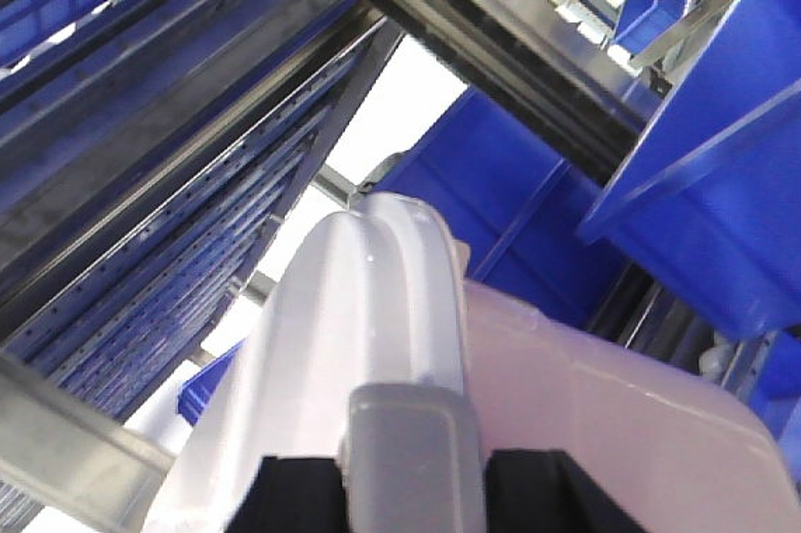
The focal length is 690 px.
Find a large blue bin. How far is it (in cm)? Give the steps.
Pixel: (508, 195)
Edge pixels: (421, 139), (607, 291)
Size in the image = sqrt((607 - 421)^2 + (291 - 139)^2) = 240 px
Actual size ≈ 32.1 cm
Distance from the camera = focal length * actual size / size in the image = 690 * 32.1 / 240 = 92.3 cm
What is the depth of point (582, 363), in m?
0.173
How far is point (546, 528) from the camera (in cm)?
9.0
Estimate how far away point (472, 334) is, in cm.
16.0
